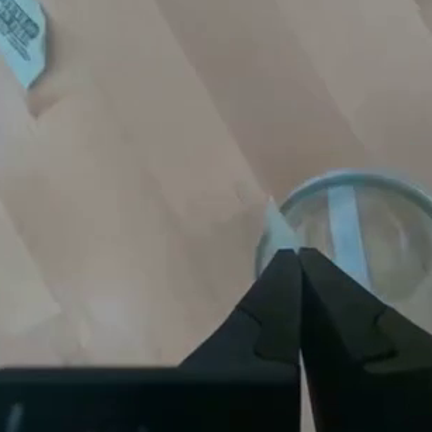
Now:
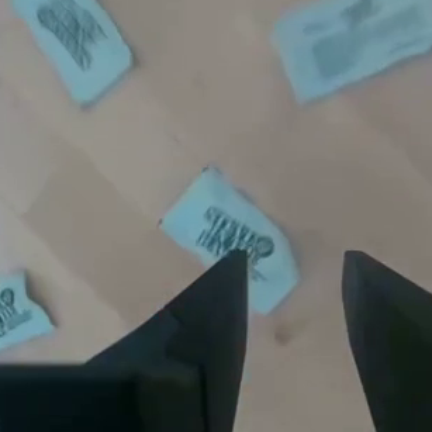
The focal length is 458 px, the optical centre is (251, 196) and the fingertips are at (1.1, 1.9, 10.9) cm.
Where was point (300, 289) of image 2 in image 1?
[48, 75]
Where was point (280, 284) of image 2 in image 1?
[35, 65]
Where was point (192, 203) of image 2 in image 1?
out of view
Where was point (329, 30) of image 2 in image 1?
out of view
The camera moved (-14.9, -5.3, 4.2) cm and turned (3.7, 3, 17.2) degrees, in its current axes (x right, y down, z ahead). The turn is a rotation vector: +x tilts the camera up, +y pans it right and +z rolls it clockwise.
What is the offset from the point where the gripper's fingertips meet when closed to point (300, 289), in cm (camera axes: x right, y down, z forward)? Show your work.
In image 1: (48, 75)
Lens distortion: small
Without the rotation = (48, 75) rotated by (-3.7, -3, -17.2) degrees = (-2, 173)
Shift in x = -2 − 300 = -302 px
Pixels from centre = -2 − 251 = -253 px
Depth = (focal length × move right − pixels from centre × move ahead) ÷ shift = (458 × (-14.9) − (-253) × 4.2) ÷ (-302) = (-6824.2 − (-1062.6)) ÷ (-302) = -5761.6 ÷ (-302) = 19.1 cm
Right of the camera = (x − centre x) × depth ÷ focal length = (300 − 251) × 19.1 ÷ 458 = 2.0 cm
Down from the camera = (y − centre y) × depth ÷ focal length = (289 − 196) × 19.1 ÷ 458 = 3.9 cm
Offset = (right, down, depth) − fingertips = (2.0, 3.9, 19.1) − (1.1, 1.9, 10.9) = (0.9, 2.0, 8.2) cm
Between the fingers? no
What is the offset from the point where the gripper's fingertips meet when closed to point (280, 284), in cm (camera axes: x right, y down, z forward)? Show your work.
In image 1: (35, 65)
Lens distortion: small
Without the rotation = (35, 65) rotated by (-3.7, -3, -17.2) degrees = (-18, 167)
Shift in x = -18 − 280 = -298 px
Pixels from centre = -18 − 251 = -269 px
Depth = (focal length × move right − pixels from centre × move ahead) ÷ shift = (458 × (-14.9) − (-269) × 4.2) ÷ (-298) = (-6824.2 − (-1129.8)) ÷ (-298) = -5694.4 ÷ (-298) = 19.1 cm
Right of the camera = (x − centre x) × depth ÷ focal length = (280 − 251) × 19.1 ÷ 458 = 1.2 cm
Down from the camera = (y − centre y) × depth ÷ focal length = (284 − 196) × 19.1 ÷ 458 = 3.7 cm
Offset = (right, down, depth) − fingertips = (1.2, 3.7, 19.1) − (1.1, 1.9, 10.9) = (0.1, 1.8, 8.2) cm
Between the fingers? no
